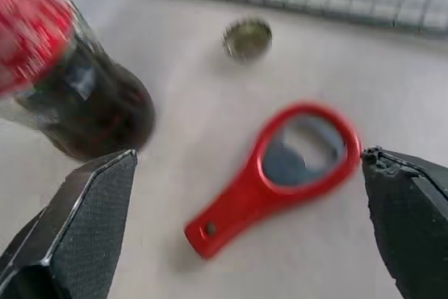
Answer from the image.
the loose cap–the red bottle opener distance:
9 centimeters.
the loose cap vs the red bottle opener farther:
The loose cap.
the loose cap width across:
3 centimeters.
